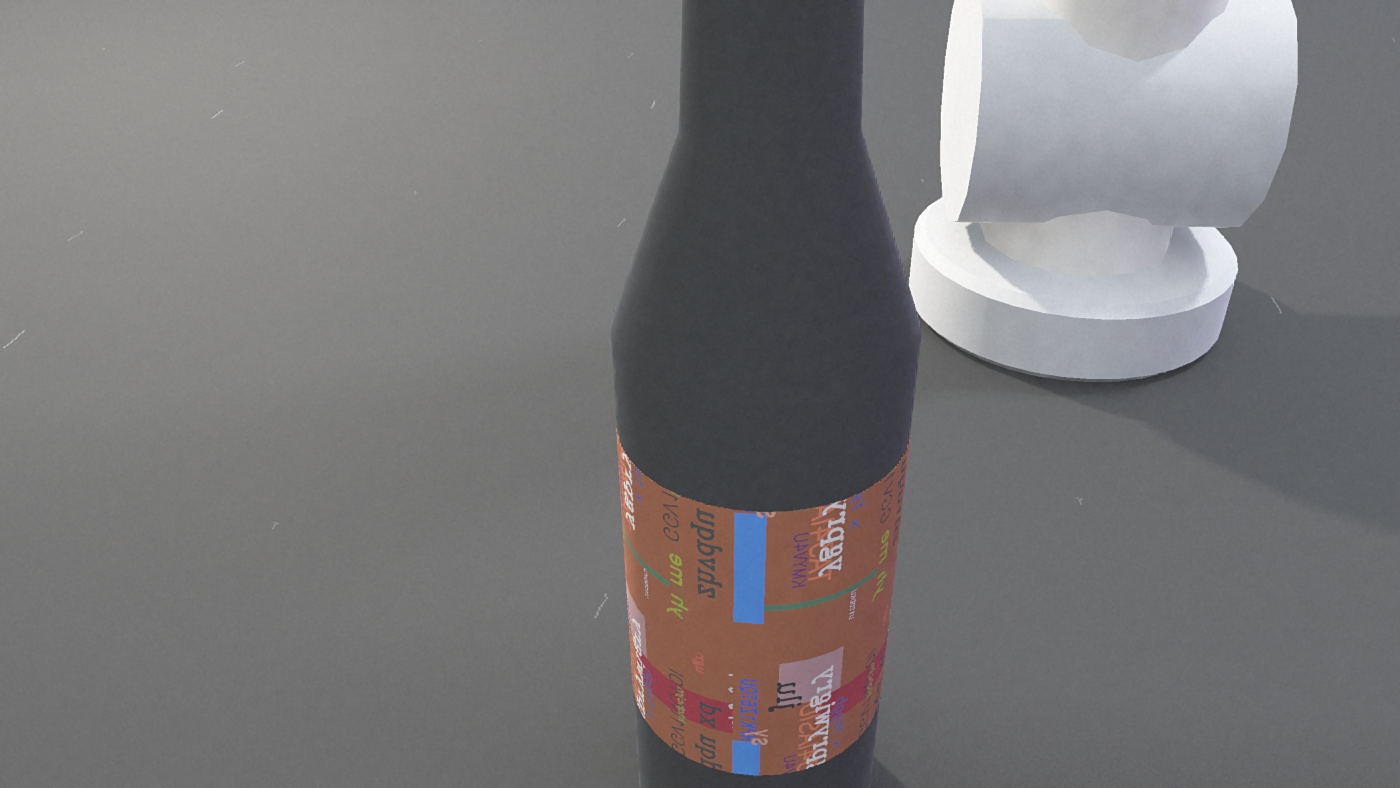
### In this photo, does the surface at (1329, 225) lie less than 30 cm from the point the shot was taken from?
nope

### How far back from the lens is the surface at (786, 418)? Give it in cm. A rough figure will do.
20 cm

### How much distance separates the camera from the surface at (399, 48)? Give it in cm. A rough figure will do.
83 cm

